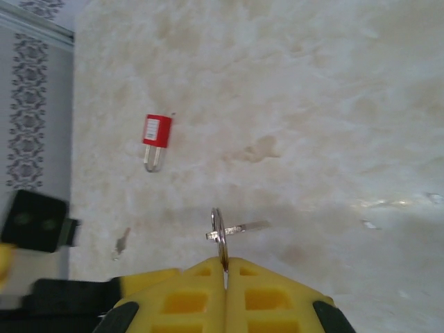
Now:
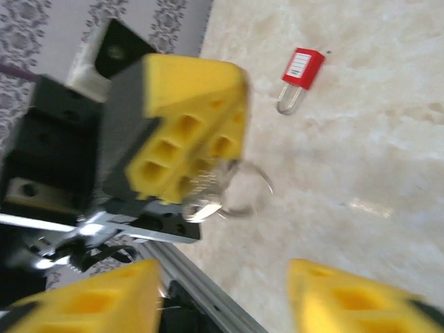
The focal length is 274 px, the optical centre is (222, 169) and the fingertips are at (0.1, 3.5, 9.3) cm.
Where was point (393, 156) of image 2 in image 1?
[234, 191]
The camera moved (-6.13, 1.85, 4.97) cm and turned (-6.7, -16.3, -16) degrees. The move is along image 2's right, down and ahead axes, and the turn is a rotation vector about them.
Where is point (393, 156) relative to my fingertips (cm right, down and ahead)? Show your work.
In image 1: (234, 191)
Lens distortion: small
Without the rotation = (234, 191) rotated by (6.7, 16.3, 16) degrees = (312, 173)
Disparity in x = 312 − 393 = -81 px
Pixels from centre = 312 − 222 = 90 px
Depth = (focal length × move right − pixels from centre × move ahead) / disparity = (274 × (-6.13) − 90 × 4.97) / (-81) = (-1679.62 − 447.3) / (-81) = -2126.92 / (-81) = 26.3 cm
Right of the camera ≈ 16.7 cm
Down from the camera ≈ -1.3 cm
Offset = (right, down, depth) − fingertips = (16.7, -1.3, 26.3) − (0.1, 3.5, 9.3) = (16.6, -4.8, 17.0) cm
If I closed now, would that point be between the fingertips? no
